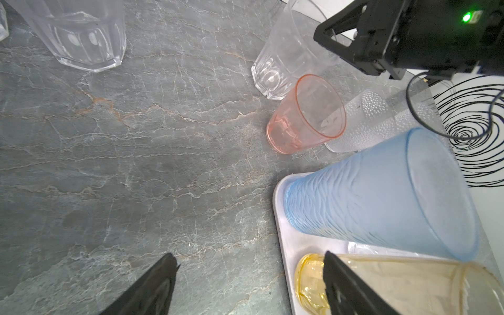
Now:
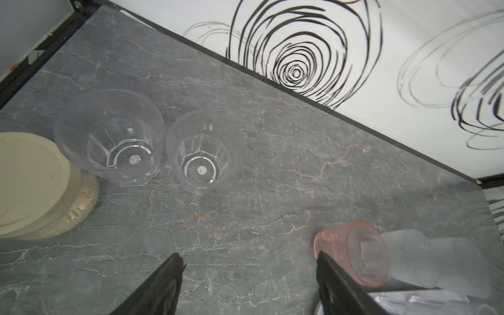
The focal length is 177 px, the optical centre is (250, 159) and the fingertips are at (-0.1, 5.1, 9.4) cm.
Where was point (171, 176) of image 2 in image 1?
[33, 45]
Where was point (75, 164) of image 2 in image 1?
out of view
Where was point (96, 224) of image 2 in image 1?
out of view
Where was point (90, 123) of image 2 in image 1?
out of view
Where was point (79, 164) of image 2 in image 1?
out of view
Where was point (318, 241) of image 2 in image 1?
[271, 126]
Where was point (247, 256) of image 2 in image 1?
[180, 145]
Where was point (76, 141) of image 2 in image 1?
out of view
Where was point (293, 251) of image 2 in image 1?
[243, 138]
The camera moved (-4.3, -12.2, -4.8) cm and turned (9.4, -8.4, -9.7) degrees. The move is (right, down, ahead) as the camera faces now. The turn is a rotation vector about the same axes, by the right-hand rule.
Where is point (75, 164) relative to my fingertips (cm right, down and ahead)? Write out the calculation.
Same point in image 1: out of view, so can't triangulate
Depth by eye ≈ 15.2 cm
Right of the camera = (x − centre x) × depth / focal length = (75 − 250) × 15.2 / 177 = -15.0 cm
Down from the camera = (y − centre y) × depth / focal length = (164 − 159) × 15.2 / 177 = 0.4 cm
From the fingertips = (right, down, depth) − fingertips = (-15.0, 0.4, 15.2) − (-0.1, 5.1, 9.4) = (-14.9, -4.7, 5.8) cm
Between the fingers? no
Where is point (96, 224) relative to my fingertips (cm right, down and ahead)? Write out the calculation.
Same point in image 1: out of view, so can't triangulate
Depth by eye ≈ 20.7 cm
Right of the camera ≈ -18.1 cm
Down from the camera ≈ 7.1 cm
From the fingertips = (right, down, depth) − fingertips = (-18.1, 7.1, 20.7) − (-0.1, 5.1, 9.4) = (-18.0, 2.0, 11.3) cm
Between the fingers? no
